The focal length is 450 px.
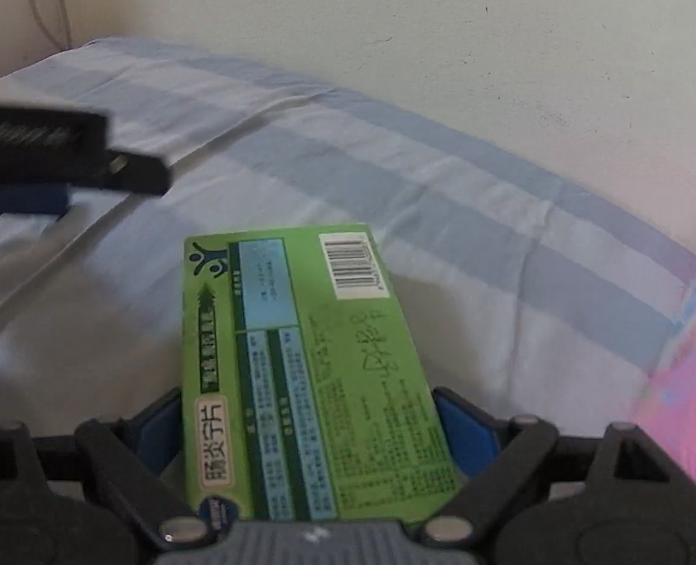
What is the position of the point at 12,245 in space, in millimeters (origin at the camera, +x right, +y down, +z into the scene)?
(-140, -17, 150)

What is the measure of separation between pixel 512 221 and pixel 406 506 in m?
0.156

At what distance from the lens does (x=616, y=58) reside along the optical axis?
24.8cm

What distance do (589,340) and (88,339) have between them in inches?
7.25

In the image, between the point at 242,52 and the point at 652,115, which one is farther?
the point at 242,52

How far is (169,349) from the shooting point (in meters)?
0.128

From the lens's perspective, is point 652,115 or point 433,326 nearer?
point 433,326

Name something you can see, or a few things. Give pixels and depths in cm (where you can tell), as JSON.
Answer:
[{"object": "flat green medicine box", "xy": [305, 360]}, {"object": "striped bedsheet", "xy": [365, 167], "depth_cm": 22.2}, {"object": "pink gift box", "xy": [690, 360]}]

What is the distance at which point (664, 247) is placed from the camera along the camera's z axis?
0.754 feet

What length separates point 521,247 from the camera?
0.194 m

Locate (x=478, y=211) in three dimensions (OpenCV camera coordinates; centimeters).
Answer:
(6.3, -3.4, 21.0)

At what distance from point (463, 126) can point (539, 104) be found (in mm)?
68

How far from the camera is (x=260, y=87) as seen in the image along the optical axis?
11.03 inches

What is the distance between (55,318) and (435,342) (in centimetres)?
13.2

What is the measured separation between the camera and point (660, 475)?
0.214 feet

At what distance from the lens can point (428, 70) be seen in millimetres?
331

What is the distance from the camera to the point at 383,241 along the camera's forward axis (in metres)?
0.182

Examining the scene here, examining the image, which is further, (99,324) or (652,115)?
(652,115)
